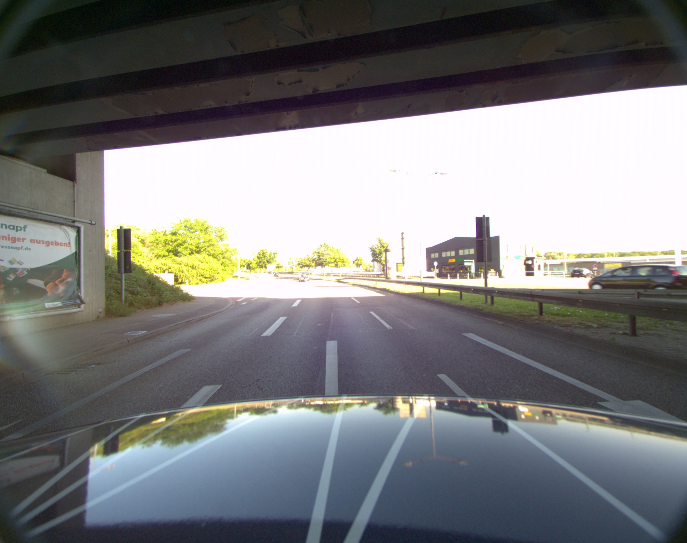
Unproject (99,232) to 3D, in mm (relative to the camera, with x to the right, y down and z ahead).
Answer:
(-8459, -1438, 8316)

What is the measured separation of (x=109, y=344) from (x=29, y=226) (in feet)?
12.8

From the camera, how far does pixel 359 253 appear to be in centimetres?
6722

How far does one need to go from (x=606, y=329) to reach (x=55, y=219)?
48.8 ft

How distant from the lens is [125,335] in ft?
22.2

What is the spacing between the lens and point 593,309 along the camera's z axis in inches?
196

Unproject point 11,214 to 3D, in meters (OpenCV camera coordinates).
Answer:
(-7.78, -1.38, 5.62)

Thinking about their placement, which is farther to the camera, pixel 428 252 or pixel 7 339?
pixel 428 252

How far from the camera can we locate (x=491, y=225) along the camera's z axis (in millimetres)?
9626

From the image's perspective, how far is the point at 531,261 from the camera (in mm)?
43318

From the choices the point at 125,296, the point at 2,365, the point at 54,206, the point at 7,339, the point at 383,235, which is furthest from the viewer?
the point at 383,235

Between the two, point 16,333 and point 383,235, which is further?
point 383,235

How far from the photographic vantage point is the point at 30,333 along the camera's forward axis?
6.46 m

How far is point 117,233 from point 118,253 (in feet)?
2.56

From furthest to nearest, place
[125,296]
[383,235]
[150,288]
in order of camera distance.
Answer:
[383,235] > [150,288] > [125,296]

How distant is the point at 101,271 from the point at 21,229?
235 centimetres

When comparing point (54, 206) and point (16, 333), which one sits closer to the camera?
point (16, 333)

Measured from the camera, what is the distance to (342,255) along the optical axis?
4976 cm

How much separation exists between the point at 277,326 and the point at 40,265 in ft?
21.6

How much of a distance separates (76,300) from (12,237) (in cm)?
213

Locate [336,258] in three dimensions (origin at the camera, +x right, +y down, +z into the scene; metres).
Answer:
(-1.84, -3.33, 51.27)

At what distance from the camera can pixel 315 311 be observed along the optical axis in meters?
11.0

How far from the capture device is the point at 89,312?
26.0ft
